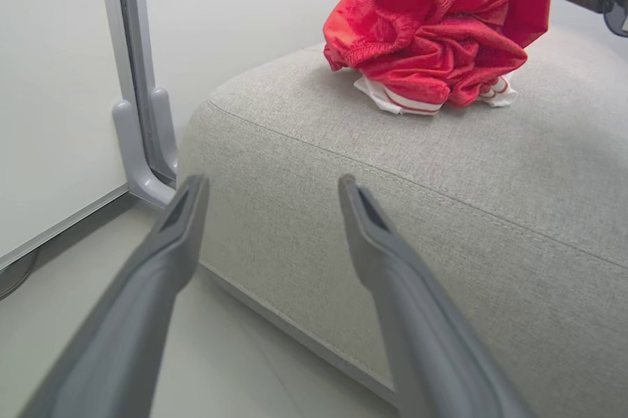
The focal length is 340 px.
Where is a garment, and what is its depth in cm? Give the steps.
Pixel: (432, 26)
Endpoints: (328, 17), (547, 24)
Apparent span = √((547 − 328)² + (24 − 17)²) = 219 px
Actual span ≈ 20.0 cm
Depth = focal length × actual span / apparent span = 340 × 20.0 / 219 = 31.1 cm
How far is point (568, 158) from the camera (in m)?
0.275
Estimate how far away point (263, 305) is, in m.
0.433
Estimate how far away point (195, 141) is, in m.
0.400
